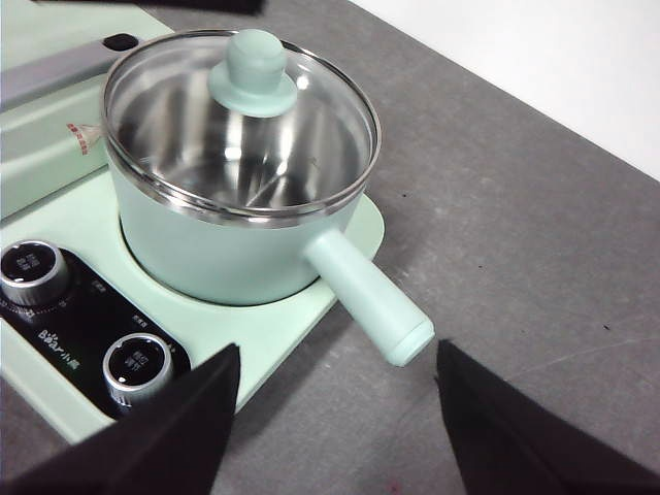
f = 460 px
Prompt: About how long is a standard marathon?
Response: About 42.2 kilometres

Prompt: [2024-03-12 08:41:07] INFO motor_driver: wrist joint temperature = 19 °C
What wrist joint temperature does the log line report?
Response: The log line reports a wrist joint temperature of 19 °C.

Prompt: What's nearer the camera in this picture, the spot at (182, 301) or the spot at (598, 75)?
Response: spot at (182, 301)

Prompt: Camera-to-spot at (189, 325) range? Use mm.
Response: 279

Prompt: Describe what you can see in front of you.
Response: A pale green pot with a clear lid and a matching handle sits on a pale green appliance that has two silver knobs on a black panel. The appliance rests on a dark grey surface, with a white area beyond it at the upper right. Two dark, blurry gripper fingers show at the bottom of the view.

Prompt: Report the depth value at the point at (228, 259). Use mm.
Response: 253

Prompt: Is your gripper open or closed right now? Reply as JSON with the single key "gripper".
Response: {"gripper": "open"}

